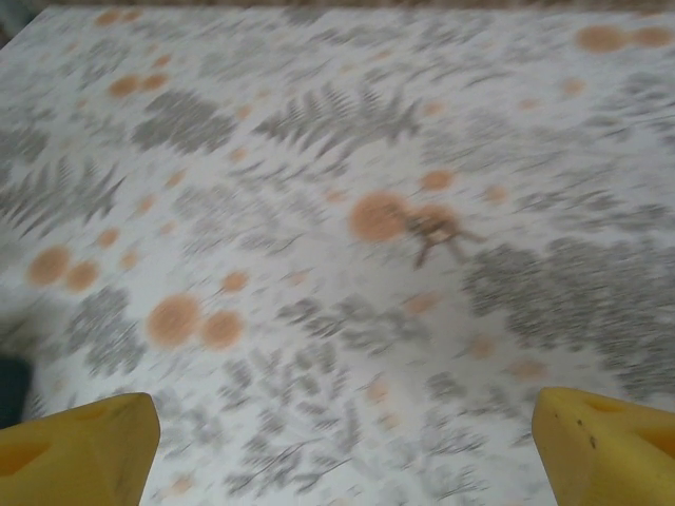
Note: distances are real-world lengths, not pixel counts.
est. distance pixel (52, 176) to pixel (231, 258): 0.248 meters
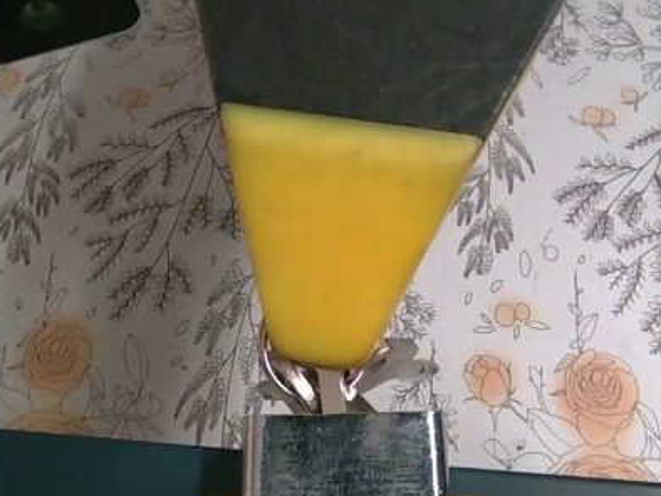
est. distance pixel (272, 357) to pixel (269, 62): 0.046 meters
